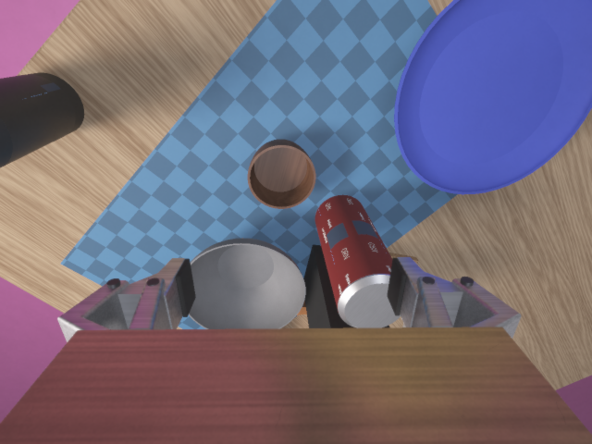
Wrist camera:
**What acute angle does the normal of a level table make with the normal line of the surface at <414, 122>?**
15 degrees

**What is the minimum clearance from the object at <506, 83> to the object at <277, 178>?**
0.078 meters

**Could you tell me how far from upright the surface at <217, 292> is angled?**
44 degrees

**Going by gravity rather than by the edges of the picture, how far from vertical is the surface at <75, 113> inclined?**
1 degree

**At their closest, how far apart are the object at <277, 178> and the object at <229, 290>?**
0.034 meters

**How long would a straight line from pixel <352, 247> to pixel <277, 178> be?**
0.109 meters

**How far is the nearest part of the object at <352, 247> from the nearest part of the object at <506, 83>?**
0.057 meters

